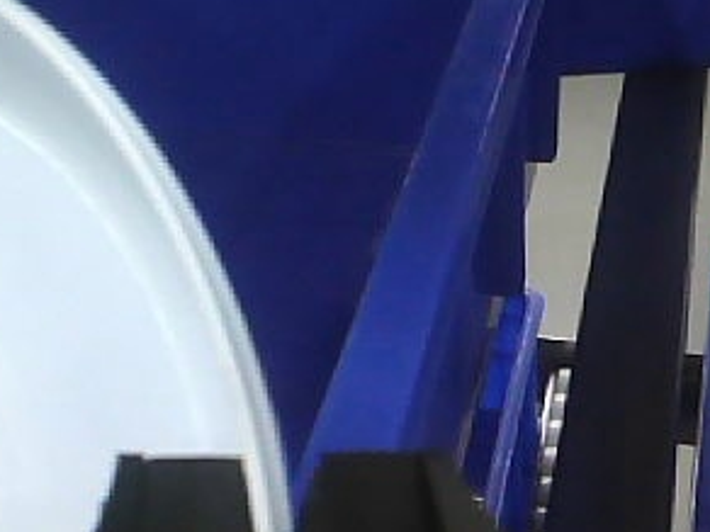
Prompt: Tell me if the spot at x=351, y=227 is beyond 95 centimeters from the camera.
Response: no

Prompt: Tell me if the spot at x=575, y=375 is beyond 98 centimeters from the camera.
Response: no

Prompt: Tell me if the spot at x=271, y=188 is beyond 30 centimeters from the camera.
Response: yes

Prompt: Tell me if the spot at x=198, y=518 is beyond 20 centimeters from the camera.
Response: no

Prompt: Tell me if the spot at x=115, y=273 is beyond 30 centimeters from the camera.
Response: no

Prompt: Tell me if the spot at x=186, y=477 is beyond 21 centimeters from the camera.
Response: no

